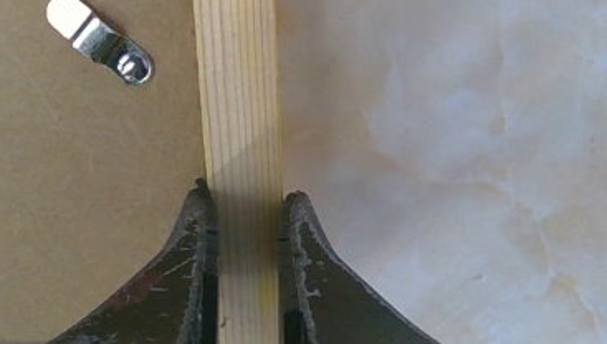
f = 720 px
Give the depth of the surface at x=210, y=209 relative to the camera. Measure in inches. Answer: 5.2 inches, roughly.
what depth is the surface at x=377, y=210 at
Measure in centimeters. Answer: Depth: 16.6 centimeters.
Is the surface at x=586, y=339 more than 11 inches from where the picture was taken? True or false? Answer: False
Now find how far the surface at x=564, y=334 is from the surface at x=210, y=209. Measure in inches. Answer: My estimate is 4.0 inches.
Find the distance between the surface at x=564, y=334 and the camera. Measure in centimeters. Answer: 18.3 centimeters, roughly.
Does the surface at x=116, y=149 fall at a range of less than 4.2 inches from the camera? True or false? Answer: False
